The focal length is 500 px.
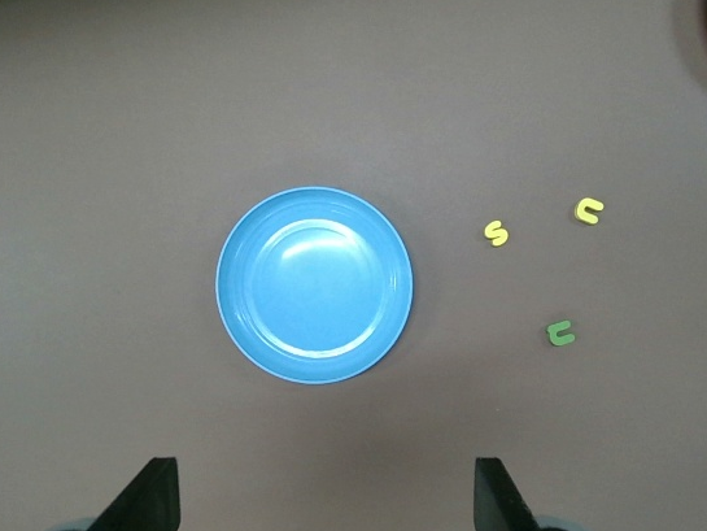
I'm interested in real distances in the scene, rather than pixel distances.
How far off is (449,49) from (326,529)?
20.42 inches

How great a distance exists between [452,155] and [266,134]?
0.194m

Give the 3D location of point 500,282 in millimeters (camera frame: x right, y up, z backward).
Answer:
(151, -18, -517)

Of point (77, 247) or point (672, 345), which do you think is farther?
point (77, 247)

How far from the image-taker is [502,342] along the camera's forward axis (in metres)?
0.517

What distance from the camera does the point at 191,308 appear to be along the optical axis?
53.5cm

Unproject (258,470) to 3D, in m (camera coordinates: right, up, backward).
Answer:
(-0.102, -0.220, -0.533)

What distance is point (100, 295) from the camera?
540 millimetres

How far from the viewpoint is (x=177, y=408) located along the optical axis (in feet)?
1.762

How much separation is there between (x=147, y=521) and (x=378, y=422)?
16.49 inches

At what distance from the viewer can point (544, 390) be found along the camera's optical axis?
0.515m

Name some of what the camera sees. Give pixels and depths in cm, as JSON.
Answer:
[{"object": "blue plate", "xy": [314, 286], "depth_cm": 52.2}]

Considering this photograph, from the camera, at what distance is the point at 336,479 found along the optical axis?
1.733 feet

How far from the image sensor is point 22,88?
0.543 meters

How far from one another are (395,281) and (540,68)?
263mm

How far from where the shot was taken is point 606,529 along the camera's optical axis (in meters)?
0.513
